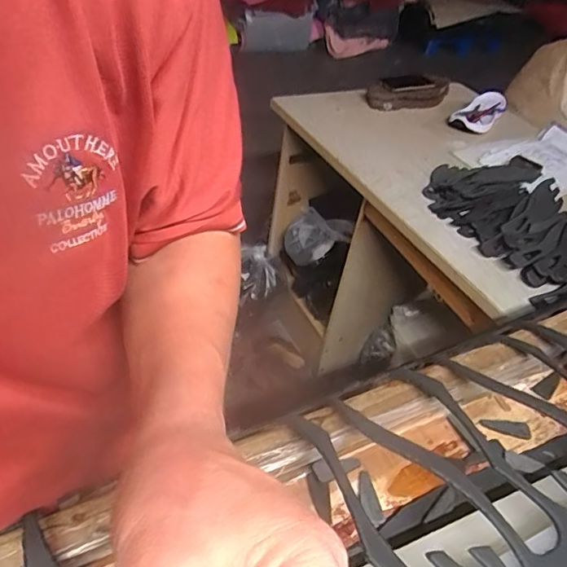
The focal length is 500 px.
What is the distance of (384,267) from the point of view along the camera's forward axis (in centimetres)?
129.3

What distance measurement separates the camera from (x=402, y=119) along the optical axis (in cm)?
132.6

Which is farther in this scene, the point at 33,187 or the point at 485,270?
the point at 485,270

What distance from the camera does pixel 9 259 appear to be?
0.197 metres

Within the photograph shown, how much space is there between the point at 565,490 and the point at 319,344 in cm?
116.9

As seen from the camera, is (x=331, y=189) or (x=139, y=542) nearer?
(x=139, y=542)

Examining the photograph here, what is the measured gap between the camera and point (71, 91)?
196 mm

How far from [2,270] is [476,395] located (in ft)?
1.280

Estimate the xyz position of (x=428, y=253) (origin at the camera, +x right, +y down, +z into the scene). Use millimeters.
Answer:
(267, -55, 920)

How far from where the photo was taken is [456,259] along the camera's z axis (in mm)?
895

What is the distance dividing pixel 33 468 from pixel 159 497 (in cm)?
14.6

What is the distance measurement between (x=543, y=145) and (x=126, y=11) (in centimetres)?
127.0

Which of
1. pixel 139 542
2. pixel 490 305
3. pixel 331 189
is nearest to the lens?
pixel 139 542

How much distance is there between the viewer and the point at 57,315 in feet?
0.764

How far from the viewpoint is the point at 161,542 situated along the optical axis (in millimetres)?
153

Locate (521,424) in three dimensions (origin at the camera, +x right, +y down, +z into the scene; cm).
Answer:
(20.1, 11.9, 42.1)

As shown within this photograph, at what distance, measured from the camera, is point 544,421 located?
1.395ft

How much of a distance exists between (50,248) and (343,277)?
1104 mm

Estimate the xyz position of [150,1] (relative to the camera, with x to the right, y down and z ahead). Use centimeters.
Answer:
(-5.7, -12.2, 21.5)

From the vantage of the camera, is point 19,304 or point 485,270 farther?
point 485,270

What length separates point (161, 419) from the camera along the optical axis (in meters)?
0.205

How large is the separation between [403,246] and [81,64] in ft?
2.846

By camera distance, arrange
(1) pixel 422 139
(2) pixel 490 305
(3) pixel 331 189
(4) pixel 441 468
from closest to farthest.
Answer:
1. (4) pixel 441 468
2. (2) pixel 490 305
3. (1) pixel 422 139
4. (3) pixel 331 189
